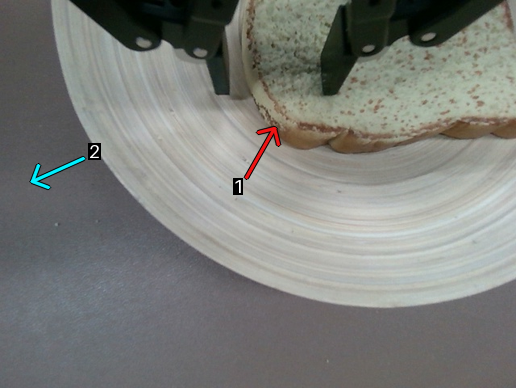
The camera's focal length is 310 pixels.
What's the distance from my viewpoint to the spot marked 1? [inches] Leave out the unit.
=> 6.1
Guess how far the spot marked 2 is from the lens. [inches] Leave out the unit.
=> 6.8
